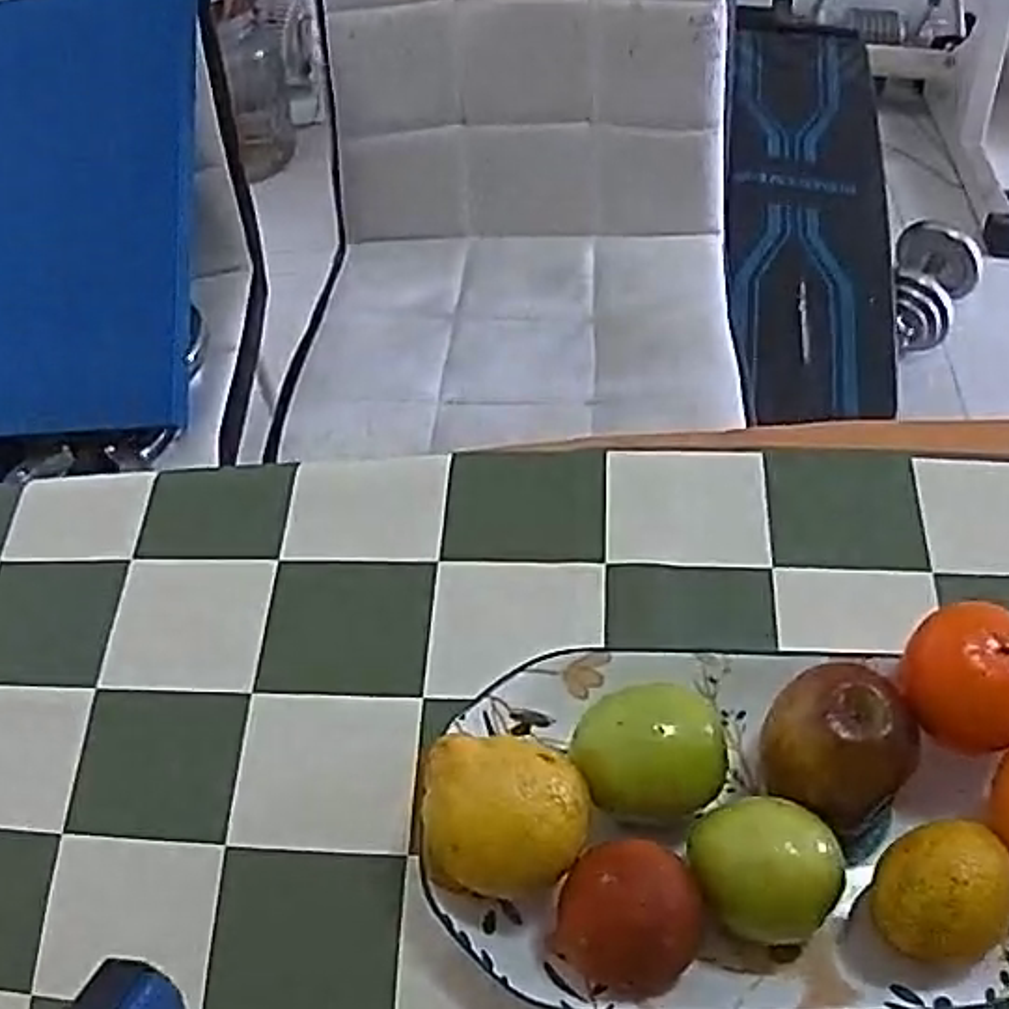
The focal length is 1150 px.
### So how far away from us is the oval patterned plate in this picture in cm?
43.0 centimeters

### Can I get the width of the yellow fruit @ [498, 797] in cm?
6.2 centimeters

